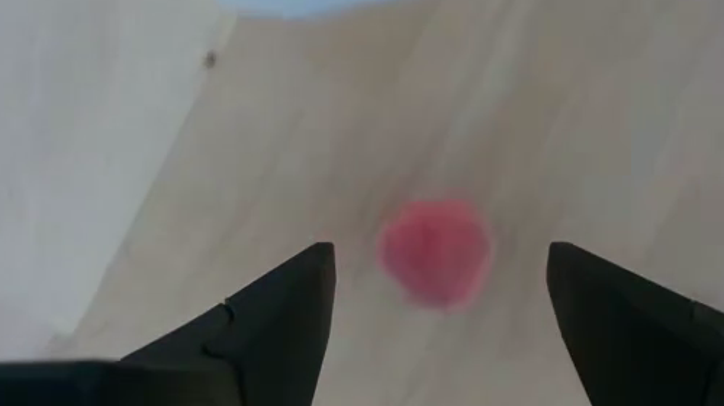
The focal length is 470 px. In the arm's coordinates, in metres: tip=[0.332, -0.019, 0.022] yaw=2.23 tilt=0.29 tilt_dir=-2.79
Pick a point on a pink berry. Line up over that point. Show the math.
Pink berry: at (433, 242)
Going straight down, the gripper lands at: (428, 242)
Error right in the image ≈ 0.001 m
Error up in the image ≈ 0.000 m
Image right, in the arm's axes = (cos(yaw), sin(yaw)) = (cos(2.23), sin(2.23)) = (-0.612, 0.790)
Image up, in the arm's axes = (-sin(yaw), cos(yaw)) = (-0.790, -0.612)
Move = error right × image right + error up × image up = 0.001 × (-0.612, 0.790) + 0.000 × (-0.790, -0.612) = (-0.001, 0.001) m
New position = tip + move = (0.332, -0.019) + (-0.001, 0.001) = (0.331, -0.018) m
Distance to move = √((-0.001)² + 0.001²) = 0.001 m
Lined up before moving (within 0.02 m)? 0.001 < 0.02, so yes
